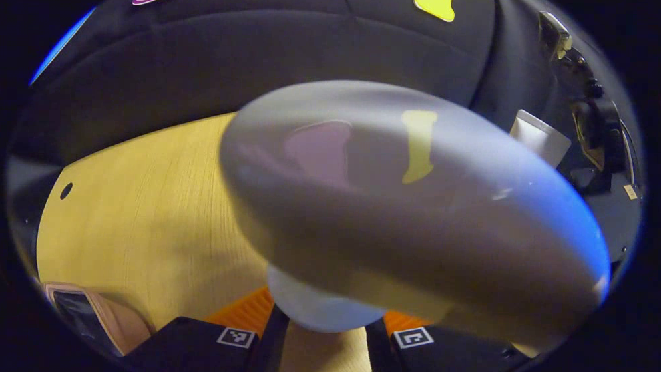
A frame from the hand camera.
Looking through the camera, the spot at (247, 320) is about 0.09 meters away.
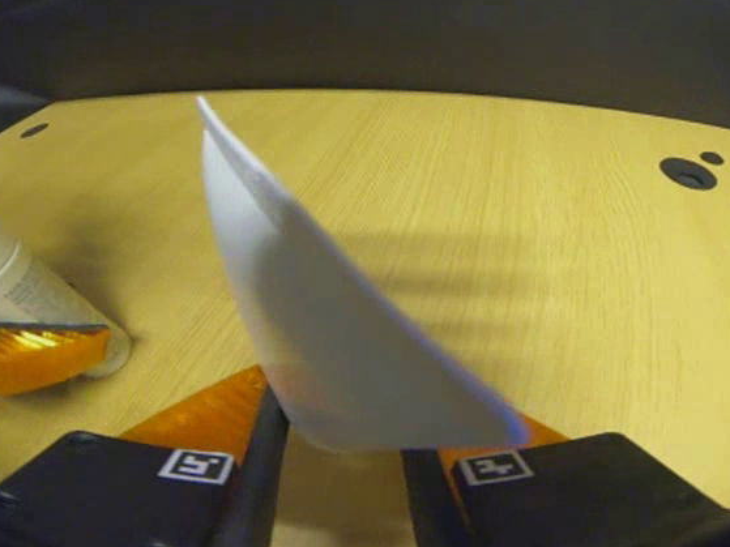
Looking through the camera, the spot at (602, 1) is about 0.22 meters away.
